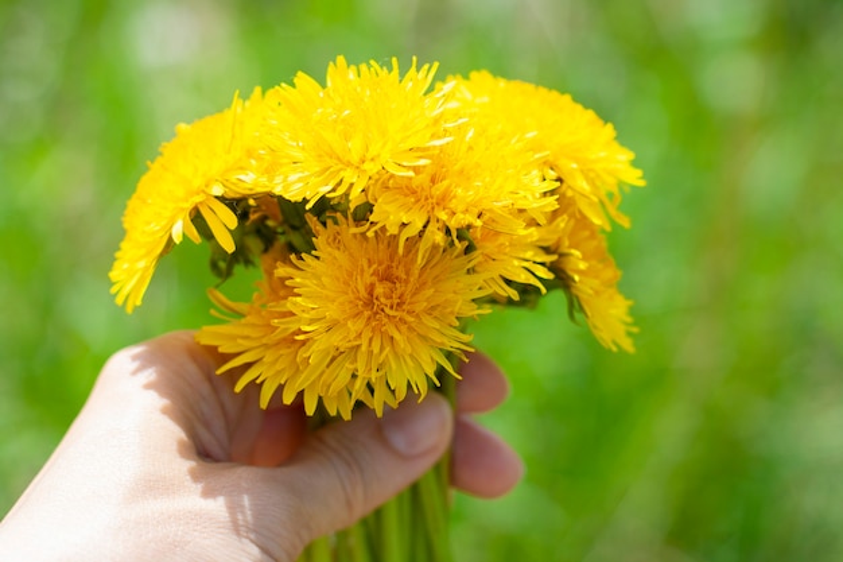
Question: depth check: the spot at (135, 380) vs the spot at (459, 274), which is farther
Answer: spot at (135, 380)

Question: More than 12 centimeters between the camera and the yellow dandelion flower @ (187, 193)? Yes or no?
Answer: Yes.

Question: camera to the spot at (442, 103) distance pls
Measure in cm. Round it. Digits only.
Answer: 25

Question: How far into the scene is the bunch of yellow flowers, counting from the camera, in cm? Round it. Digits only.
Answer: 24

